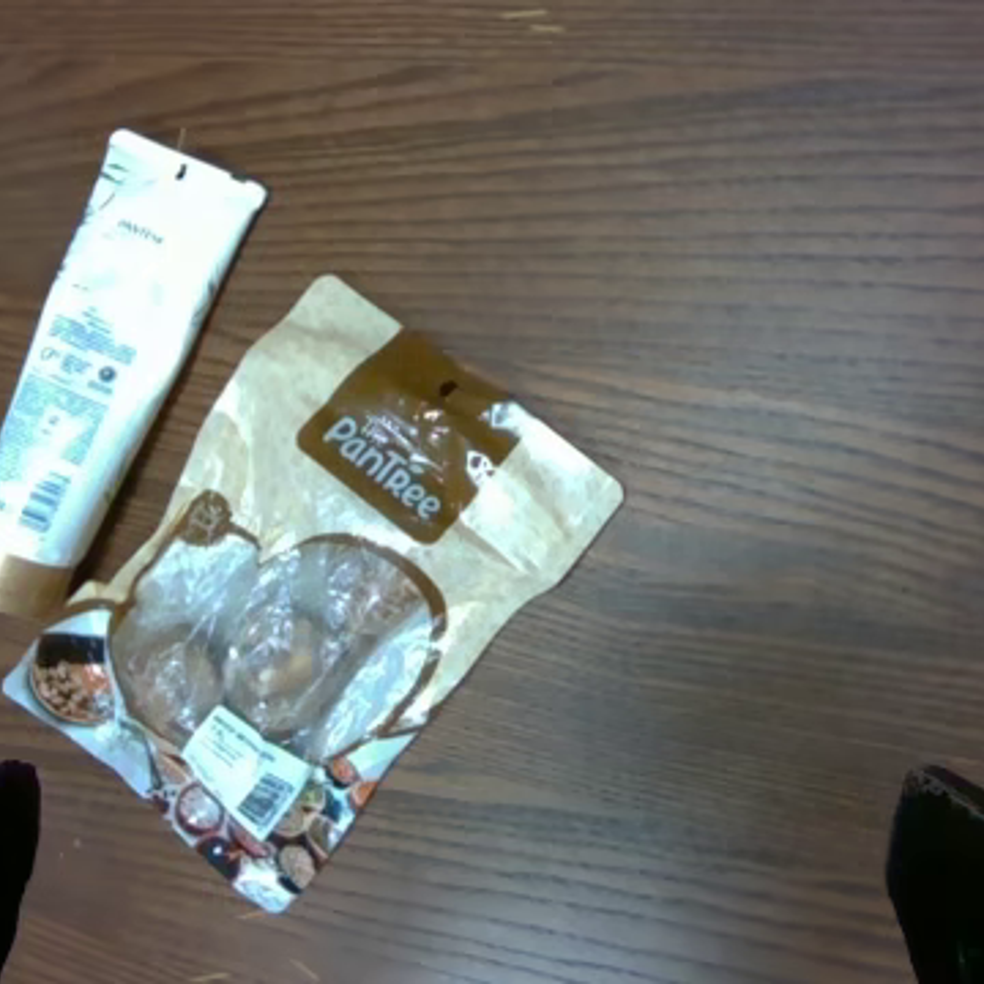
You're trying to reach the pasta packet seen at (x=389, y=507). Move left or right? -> left
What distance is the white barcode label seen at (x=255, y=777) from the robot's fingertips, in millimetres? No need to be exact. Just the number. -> 295
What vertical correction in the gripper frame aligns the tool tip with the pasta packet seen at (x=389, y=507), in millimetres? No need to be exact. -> down by 80
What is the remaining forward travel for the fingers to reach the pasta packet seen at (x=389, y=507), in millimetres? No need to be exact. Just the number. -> 242
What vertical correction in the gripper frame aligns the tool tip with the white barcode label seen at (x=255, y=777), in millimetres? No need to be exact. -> down by 189
